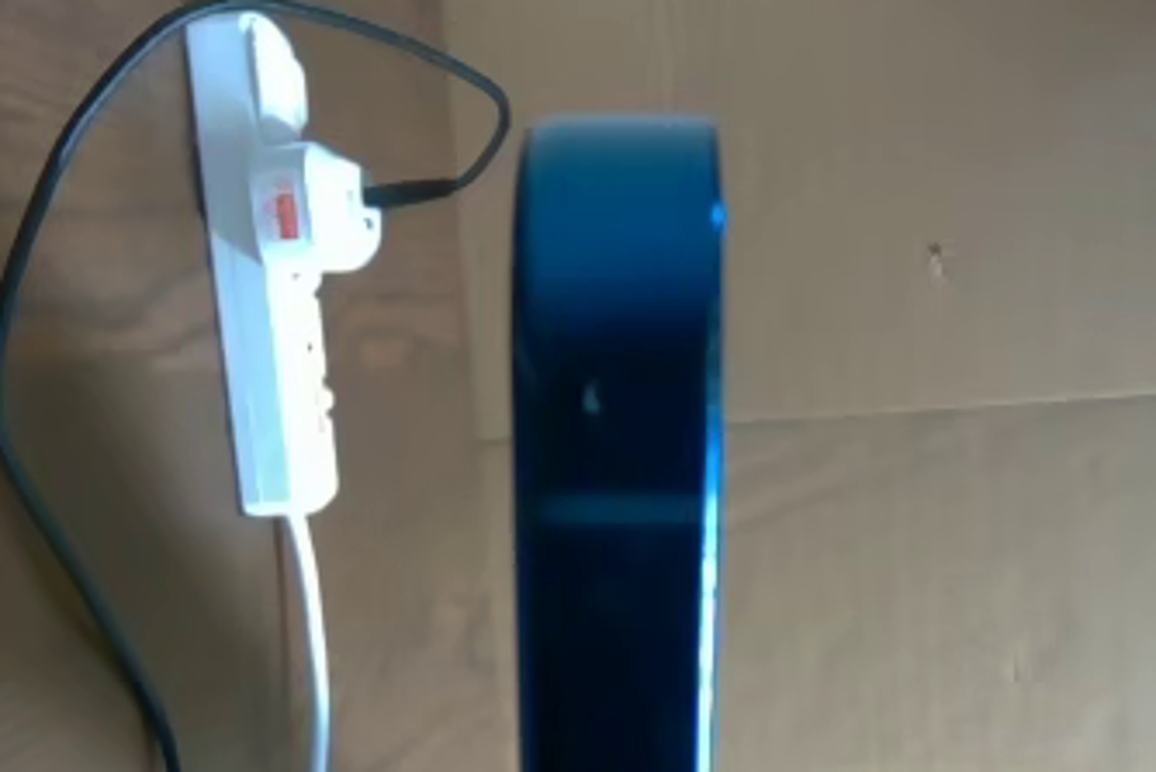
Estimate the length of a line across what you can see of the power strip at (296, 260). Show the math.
True size ≈ 20.5 cm
Opposite edges: (268, 20), (326, 504)
Size in pixels = sqrt((326 - 268)^2 + (504 - 20)^2) = 487 px
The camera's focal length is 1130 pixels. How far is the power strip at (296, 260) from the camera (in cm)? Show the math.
Depth = focal length * true size / size in pixels = 1130 * 20.5 / 487 = 47.6 cm
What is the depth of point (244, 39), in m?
0.451
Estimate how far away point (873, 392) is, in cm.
87.5
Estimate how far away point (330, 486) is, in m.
0.514
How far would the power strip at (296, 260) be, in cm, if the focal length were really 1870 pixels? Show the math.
Depth = focal length * true size / size in pixels = 1870 * 20.5 / 487 = 78.7 cm
